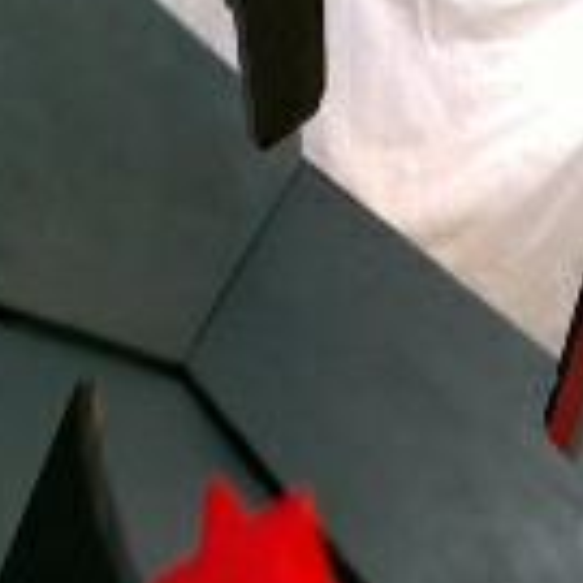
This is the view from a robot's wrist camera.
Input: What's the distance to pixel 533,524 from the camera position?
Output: 14.6 in
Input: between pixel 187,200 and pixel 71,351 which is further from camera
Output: Pixel 187,200
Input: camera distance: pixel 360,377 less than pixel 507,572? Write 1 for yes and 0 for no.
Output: 0
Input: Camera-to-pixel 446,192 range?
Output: 24.7 in
